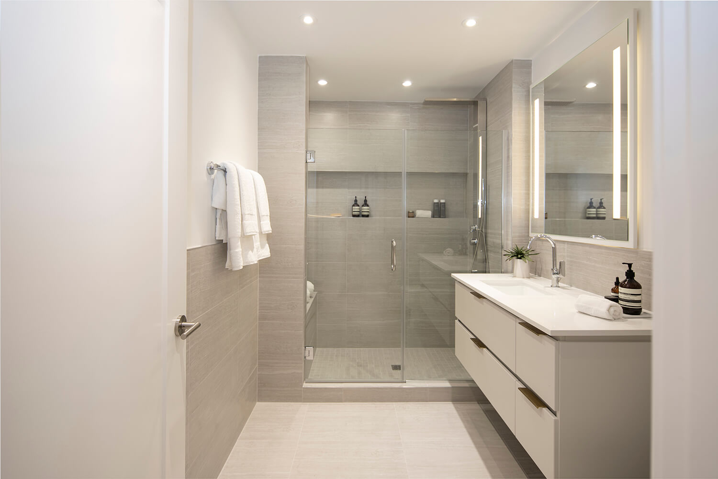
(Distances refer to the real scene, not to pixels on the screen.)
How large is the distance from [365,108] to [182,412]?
3019mm

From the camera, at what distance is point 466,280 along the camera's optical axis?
2287mm

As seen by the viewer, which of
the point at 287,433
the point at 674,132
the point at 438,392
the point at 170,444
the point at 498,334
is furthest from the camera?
the point at 438,392

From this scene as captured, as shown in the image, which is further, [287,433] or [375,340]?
[375,340]

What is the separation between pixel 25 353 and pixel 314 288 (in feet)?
6.90

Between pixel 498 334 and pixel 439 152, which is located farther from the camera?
pixel 439 152

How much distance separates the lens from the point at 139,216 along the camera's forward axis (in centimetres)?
84

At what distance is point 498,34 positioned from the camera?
2211 mm

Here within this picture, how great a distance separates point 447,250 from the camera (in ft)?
8.73

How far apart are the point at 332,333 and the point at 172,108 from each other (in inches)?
79.4

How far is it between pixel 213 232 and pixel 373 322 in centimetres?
144

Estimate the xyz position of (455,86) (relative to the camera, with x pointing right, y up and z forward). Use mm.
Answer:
(826, 1304, 3047)

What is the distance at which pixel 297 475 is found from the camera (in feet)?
5.86

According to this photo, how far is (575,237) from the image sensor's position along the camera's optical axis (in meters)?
2.05

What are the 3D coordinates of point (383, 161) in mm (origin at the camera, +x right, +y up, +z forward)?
(176, 567, 2604)

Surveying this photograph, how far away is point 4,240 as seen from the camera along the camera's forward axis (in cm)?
53

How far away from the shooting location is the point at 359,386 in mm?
2555

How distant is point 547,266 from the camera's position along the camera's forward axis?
2.35 metres

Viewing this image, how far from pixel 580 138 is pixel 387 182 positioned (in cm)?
121

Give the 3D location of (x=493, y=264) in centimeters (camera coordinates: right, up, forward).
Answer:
(100, -19, 266)

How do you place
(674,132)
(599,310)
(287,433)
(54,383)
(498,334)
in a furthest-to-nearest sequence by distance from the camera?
(287,433) → (498,334) → (599,310) → (54,383) → (674,132)

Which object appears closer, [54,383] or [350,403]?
[54,383]

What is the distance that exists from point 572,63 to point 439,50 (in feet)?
2.68
